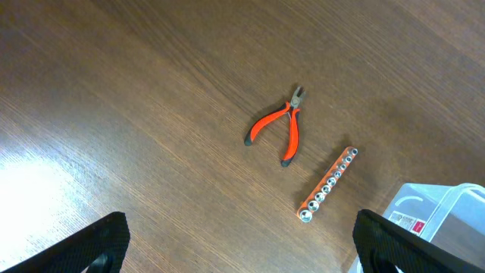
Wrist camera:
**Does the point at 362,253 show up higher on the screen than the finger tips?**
No.

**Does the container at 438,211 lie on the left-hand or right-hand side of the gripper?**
Right for the container at 438,211.

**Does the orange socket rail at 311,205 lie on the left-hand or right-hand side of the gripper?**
Right for the orange socket rail at 311,205.

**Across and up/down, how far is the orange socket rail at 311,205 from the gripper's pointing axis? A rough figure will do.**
It's 9 centimetres to the right and 15 centimetres down in the gripper's frame.

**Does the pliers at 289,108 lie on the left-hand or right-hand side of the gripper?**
Right for the pliers at 289,108.

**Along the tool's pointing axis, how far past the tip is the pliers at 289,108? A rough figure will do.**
Roughly 25 centimetres ahead of the tips.

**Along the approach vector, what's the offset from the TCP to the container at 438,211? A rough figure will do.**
It's 12 centimetres.

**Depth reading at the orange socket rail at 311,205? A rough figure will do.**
I'd estimate 33 centimetres.

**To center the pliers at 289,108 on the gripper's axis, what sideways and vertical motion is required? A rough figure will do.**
To line the gripper up with the pliers at 289,108 in its own frame, it should move 6 centimetres to the right and 4 centimetres down.

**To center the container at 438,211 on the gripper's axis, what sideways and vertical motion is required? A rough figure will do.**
The sideways and vertical offset from the gripper's axis to the container at 438,211 is 20 centimetres to the right and 11 centimetres down.

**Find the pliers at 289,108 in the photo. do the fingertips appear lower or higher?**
The fingertips are lower in the photo.

